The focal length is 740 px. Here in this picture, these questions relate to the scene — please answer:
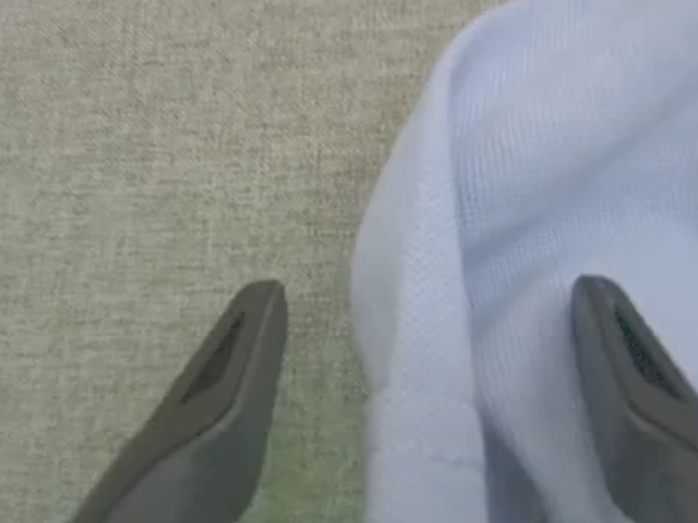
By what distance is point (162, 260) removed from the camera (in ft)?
0.427

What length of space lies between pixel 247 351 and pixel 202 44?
0.074m

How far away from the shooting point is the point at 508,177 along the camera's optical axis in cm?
11.0

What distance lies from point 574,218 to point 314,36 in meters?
0.060

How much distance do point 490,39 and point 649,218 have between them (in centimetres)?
3.9

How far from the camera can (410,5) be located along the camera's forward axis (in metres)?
0.135

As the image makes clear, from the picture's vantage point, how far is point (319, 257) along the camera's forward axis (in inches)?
4.91

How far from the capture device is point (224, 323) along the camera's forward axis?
97 mm

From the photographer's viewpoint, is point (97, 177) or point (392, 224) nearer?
point (392, 224)

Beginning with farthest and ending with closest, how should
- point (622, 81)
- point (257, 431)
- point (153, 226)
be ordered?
point (153, 226)
point (622, 81)
point (257, 431)

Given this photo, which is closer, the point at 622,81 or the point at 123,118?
the point at 622,81

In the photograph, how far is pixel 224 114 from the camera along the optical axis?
0.446ft

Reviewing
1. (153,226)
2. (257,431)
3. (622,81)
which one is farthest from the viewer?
(153,226)

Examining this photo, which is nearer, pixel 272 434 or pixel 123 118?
pixel 272 434

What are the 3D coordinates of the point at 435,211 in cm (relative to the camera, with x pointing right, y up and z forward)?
(1.2, 0.7, 10.2)

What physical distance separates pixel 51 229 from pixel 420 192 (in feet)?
0.237

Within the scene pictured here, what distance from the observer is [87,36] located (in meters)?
0.147

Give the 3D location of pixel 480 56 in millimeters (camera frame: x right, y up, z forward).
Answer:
(21, 34, 117)

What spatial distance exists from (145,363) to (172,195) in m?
0.030

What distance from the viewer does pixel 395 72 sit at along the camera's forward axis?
0.132 meters

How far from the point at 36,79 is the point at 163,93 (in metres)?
0.028

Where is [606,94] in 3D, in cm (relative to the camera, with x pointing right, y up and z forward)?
(4.0, 2.6, 11.0)

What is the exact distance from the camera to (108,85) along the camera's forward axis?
0.468ft
